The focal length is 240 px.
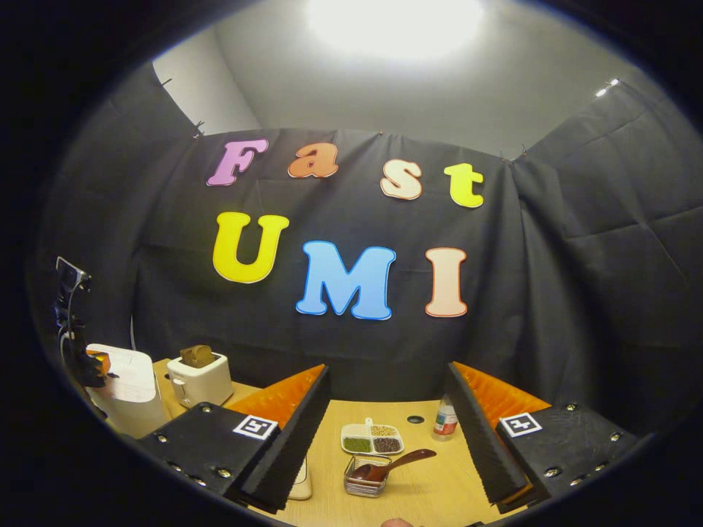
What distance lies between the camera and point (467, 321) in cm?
81.3

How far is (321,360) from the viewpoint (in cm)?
78.7

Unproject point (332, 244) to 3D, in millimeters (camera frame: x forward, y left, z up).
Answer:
(882, 74, 82)

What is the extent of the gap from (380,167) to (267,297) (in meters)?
0.780

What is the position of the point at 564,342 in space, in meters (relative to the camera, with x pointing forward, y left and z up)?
(0.480, -0.666, -0.289)

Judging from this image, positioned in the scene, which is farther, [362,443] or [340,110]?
[340,110]

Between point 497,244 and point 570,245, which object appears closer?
point 570,245

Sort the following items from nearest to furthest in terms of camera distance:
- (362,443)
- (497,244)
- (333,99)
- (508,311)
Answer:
1. (362,443)
2. (508,311)
3. (497,244)
4. (333,99)

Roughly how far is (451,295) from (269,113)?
292.7 centimetres

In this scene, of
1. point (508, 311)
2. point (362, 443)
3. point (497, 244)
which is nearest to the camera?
point (362, 443)

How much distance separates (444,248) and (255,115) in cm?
293.6

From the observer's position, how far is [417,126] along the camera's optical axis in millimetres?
1930

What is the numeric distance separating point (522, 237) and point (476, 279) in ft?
0.997

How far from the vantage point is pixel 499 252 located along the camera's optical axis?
2.712ft

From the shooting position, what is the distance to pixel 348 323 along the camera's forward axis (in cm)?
81.6

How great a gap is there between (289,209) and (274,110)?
7.465ft

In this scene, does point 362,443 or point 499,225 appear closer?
point 362,443

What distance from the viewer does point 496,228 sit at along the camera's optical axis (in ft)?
2.868

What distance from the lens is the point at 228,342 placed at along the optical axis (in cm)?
79.1

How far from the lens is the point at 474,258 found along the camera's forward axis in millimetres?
864

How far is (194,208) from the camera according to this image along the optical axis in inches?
35.31

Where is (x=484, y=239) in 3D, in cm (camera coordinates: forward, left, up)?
(88.0, -55.6, 11.8)

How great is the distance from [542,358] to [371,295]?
66.7 centimetres
